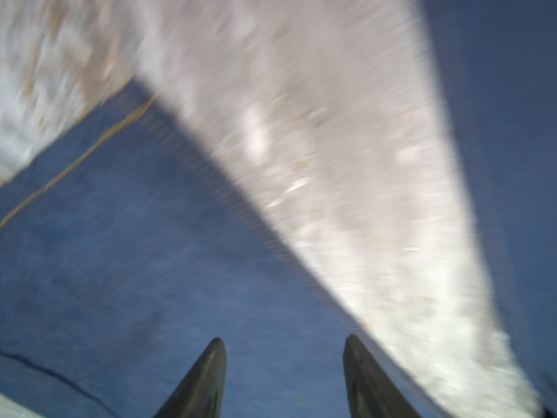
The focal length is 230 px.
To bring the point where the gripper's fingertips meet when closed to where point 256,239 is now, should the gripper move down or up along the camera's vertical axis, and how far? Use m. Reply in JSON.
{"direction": "up", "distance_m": 0.034}

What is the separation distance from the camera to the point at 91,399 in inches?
5.79

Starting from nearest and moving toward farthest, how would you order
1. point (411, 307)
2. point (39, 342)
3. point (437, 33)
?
point (39, 342), point (437, 33), point (411, 307)

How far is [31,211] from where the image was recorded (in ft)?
0.416

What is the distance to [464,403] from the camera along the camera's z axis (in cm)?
23.7

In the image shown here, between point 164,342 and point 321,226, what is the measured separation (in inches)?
4.99

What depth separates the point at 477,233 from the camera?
20.4cm

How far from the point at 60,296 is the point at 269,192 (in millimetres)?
133

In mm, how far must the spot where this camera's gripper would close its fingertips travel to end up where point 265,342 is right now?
87

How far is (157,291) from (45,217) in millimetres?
68

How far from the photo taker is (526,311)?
237 millimetres

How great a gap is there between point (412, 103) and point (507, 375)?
29.8 cm

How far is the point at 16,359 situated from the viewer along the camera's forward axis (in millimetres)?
135

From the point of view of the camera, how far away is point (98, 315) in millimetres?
141

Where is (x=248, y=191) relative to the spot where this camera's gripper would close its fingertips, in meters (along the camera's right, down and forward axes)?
(-0.021, -0.064, 0.059)

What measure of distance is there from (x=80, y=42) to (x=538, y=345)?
46.6cm

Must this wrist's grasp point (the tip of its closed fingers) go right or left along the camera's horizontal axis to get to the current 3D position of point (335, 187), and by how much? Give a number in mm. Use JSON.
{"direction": "right", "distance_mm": 39}

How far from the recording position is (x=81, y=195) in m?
0.131

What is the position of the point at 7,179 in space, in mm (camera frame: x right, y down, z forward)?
(-137, -14, 123)

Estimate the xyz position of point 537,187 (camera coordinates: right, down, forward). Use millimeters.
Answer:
(241, -18, 213)

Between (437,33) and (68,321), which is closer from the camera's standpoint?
(68,321)

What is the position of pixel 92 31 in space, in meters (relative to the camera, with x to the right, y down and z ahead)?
(-0.093, -0.083, 0.122)

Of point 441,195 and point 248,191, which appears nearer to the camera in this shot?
point 248,191

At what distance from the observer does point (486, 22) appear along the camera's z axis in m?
0.174

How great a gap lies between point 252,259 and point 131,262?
7.2 cm

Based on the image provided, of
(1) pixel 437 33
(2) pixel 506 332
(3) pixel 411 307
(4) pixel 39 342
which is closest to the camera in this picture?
(4) pixel 39 342

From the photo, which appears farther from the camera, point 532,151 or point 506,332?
point 506,332
